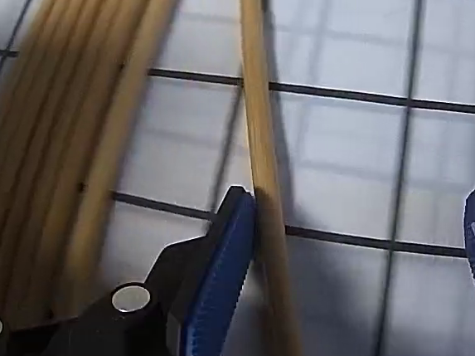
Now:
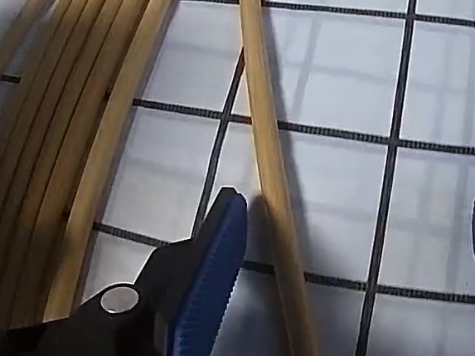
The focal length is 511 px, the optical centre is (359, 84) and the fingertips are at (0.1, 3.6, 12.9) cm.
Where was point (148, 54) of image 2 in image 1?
[163, 25]
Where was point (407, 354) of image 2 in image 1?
[428, 319]
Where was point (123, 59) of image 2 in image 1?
[137, 30]
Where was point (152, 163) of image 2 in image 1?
[168, 132]
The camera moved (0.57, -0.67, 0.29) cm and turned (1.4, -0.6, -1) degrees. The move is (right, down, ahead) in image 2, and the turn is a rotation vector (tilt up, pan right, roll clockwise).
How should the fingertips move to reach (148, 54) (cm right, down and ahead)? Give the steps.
In image 1: (163, 25)
Lens distortion: significant, but it mostly cancels in the depth
Corrected for the turn = (163, 25) rotated by (-1.4, 0.6, 1) degrees = (171, 34)
Parallax in x = 171 - 148 = 23 px
Pixels from centre = 171 - 359 = -188 px
Depth = (focal length * move right - pixels from centre * move ahead) / parallax = (511 * 0.57 - (-188) * 0.29) / 23 = (291.27 - (-54.52)) / 23 = 345.79 / 23 = 15.0 cm
Right of the camera ≈ -6.6 cm
Down from the camera ≈ -0.9 cm
Offset = (right, down, depth) - fingertips = (-6.6, -0.9, 15.0) - (0.1, 3.6, 12.9) = (-6.7, -4.5, 2.1) cm
Between the fingers? no
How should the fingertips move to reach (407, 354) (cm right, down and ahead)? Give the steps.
In image 1: (428, 319)
Lens distortion: too large to triangulate
Estimated depth ≈ 11.0 cm
Right of the camera ≈ 1.1 cm
Down from the camera ≈ 6.5 cm
Offset = (right, down, depth) - fingertips = (1.1, 6.5, 11.0) - (0.1, 3.6, 12.9) = (1.0, 2.9, -1.9) cm
Between the fingers? no
